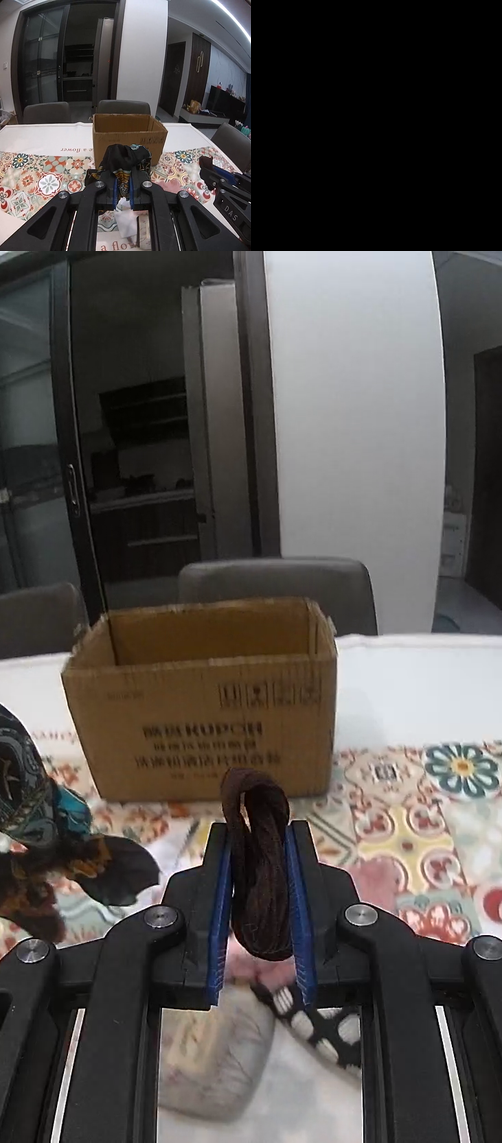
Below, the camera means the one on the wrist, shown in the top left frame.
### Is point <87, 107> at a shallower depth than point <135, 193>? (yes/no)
No

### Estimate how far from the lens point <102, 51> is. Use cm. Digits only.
136

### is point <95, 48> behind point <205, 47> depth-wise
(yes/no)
No

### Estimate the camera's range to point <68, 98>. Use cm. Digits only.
314

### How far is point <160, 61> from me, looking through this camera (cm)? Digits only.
136

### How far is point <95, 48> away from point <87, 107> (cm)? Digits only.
191

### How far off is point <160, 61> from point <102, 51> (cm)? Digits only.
79

